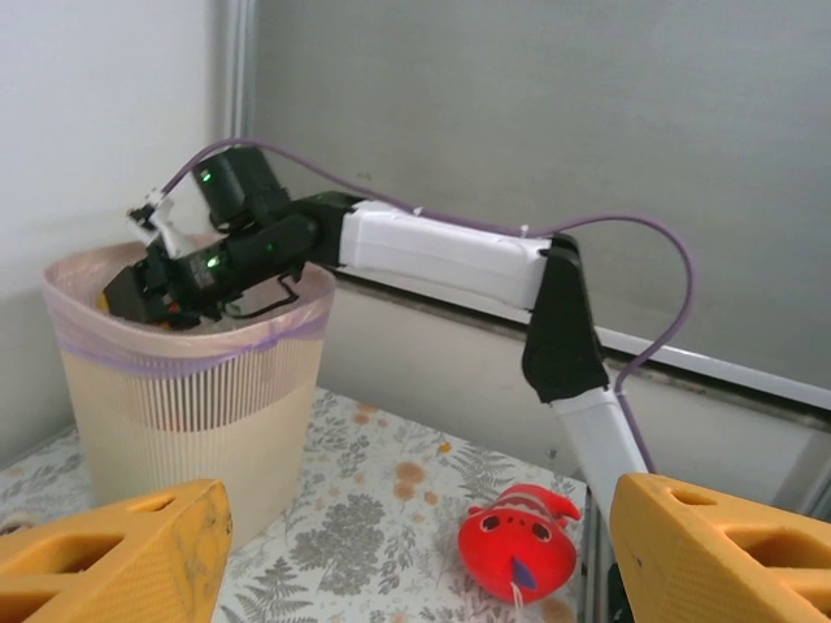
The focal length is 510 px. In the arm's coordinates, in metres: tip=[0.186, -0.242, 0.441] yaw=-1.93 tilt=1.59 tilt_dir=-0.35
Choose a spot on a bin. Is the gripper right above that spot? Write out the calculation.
Bin: pixel (169, 415)
Where the gripper would land: below the picture
Offset right in the picture ≈ -0.191 m
Offset up in the picture ≈ 0.304 m
Picture right, in the arm's axes = (cos(yaw), sin(yaw)) = (cos(-1.93), sin(-1.93)) = (-0.352, -0.936)
Picture up, in the arm's axes = (-sin(yaw), cos(yaw)) = (0.936, -0.352)
Move = offset right · picture right + offset up · picture up = -0.191 · (-0.352, -0.936) + 0.304 · (0.936, -0.352) = (0.352, 0.072) m
New position = tip + move = (0.186, -0.242) + (0.352, 0.072) = (0.538, -0.170) m
Distance to move = √(0.352² + 0.072²) = 0.359 m
Lined up (within 0.02 m)? 0.359 ≥ 0.02, so no
